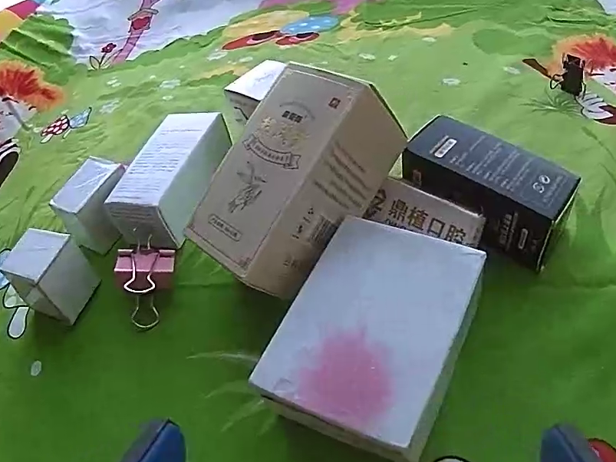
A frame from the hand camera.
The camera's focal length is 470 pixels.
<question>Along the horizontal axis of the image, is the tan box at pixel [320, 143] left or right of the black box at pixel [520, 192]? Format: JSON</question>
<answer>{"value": "left"}</answer>
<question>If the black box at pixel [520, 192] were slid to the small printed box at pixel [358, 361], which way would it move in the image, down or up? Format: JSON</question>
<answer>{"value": "down"}</answer>
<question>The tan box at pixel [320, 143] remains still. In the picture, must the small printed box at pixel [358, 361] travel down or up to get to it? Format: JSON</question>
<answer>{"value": "up"}</answer>
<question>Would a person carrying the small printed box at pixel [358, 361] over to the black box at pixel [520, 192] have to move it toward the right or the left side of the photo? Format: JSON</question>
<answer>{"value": "right"}</answer>
